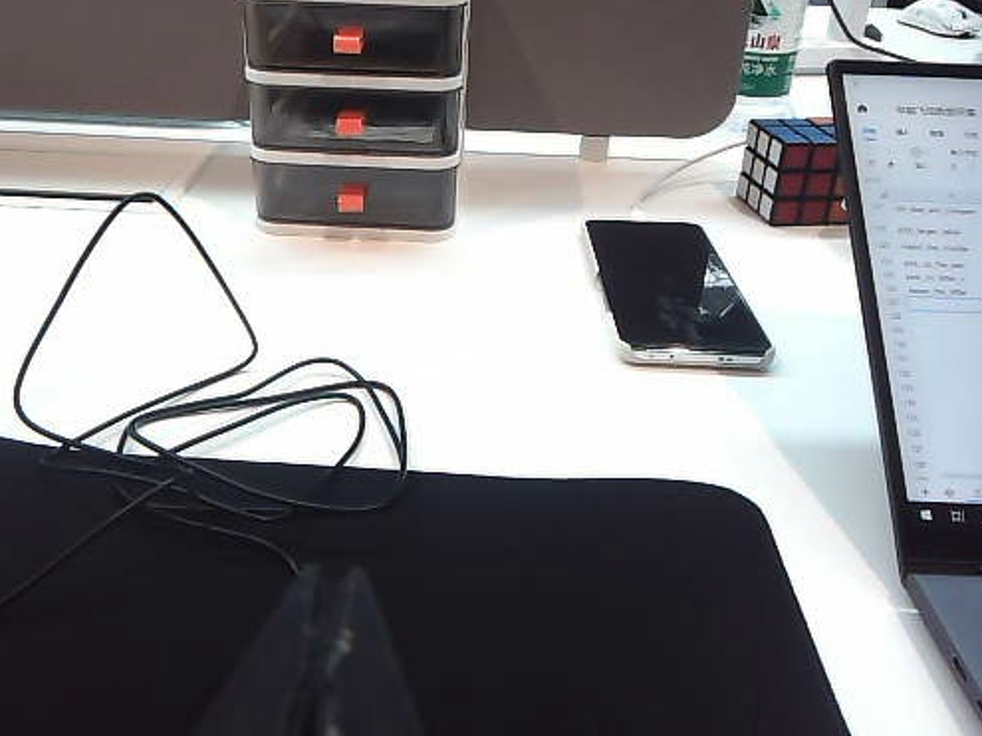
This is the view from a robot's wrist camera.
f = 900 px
**Question:** In image terms, is the laptop lid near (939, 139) left of the end effector? (yes/no)
**Answer:** No.

**Question:** How far must you still advance to be level with the laptop lid?
**Answer:** 11.4 inches.

